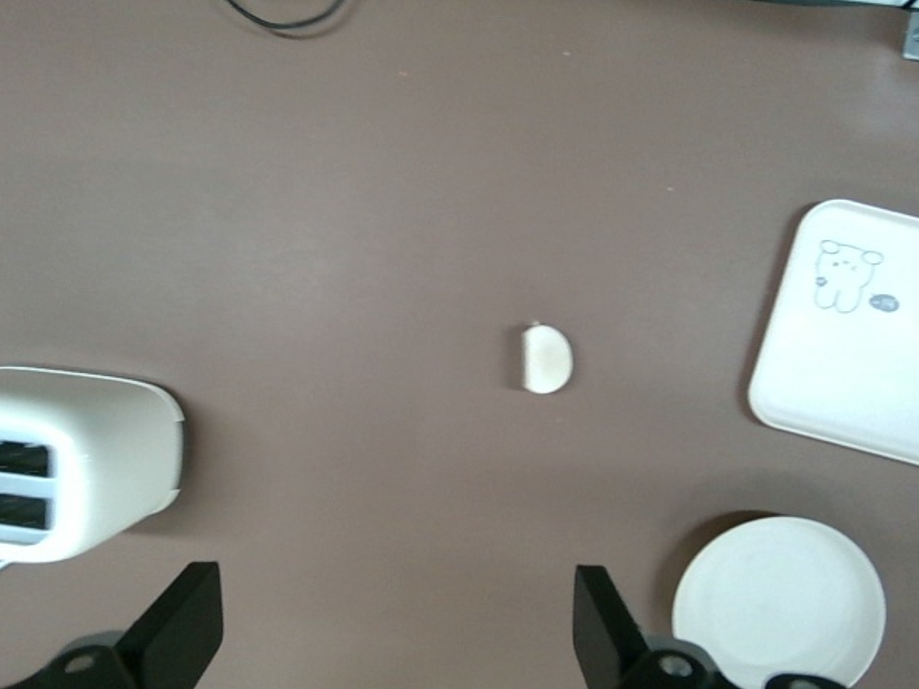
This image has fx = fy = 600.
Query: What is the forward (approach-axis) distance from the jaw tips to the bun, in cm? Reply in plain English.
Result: It's 40.1 cm.
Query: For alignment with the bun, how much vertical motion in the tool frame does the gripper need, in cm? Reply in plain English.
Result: Nudge it 4.0 cm up.
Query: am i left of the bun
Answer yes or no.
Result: Yes.
